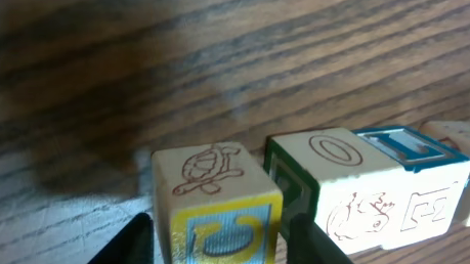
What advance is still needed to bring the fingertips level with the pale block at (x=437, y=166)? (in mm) ~14 millimeters
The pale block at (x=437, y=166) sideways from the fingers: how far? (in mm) 69 millimeters right
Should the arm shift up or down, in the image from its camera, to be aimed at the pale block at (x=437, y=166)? up
